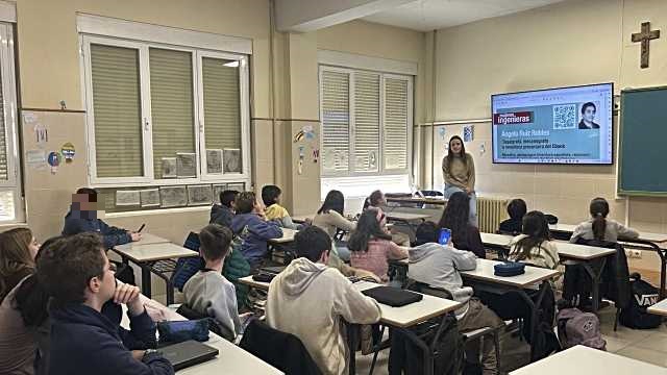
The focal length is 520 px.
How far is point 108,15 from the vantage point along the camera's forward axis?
16.6 feet

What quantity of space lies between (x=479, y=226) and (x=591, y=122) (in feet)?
6.75

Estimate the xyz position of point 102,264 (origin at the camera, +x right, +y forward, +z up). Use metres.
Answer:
(-0.69, 1.57, -0.23)

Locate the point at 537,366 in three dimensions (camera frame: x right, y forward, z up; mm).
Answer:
(725, 1862, -636)

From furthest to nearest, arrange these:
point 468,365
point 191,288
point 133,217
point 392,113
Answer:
point 392,113, point 133,217, point 468,365, point 191,288

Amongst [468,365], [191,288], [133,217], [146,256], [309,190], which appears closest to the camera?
[191,288]

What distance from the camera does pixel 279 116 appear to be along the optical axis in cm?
639

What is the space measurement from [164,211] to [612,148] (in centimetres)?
511

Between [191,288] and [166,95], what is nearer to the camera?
[191,288]

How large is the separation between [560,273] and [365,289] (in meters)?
1.45

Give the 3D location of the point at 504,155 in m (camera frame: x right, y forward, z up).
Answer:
(2.38, 7.26, 0.44)

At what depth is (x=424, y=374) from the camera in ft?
8.73

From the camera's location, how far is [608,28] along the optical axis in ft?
20.4

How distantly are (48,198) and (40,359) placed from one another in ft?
10.7

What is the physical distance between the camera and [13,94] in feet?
15.2

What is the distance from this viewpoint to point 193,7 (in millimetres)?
5617

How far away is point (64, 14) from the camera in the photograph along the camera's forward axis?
4797 mm

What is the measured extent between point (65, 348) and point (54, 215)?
3.82 metres

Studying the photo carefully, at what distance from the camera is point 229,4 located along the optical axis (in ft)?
19.3

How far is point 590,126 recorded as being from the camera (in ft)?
20.5

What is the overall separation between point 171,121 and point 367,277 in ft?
10.6

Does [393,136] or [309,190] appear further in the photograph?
[393,136]
